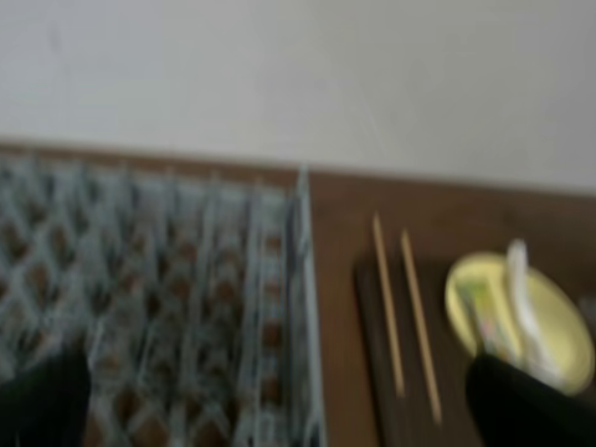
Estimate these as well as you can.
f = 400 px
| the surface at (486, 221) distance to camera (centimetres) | 67.3 |
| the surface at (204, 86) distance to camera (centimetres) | 55.5 |
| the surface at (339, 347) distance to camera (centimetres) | 46.5 |
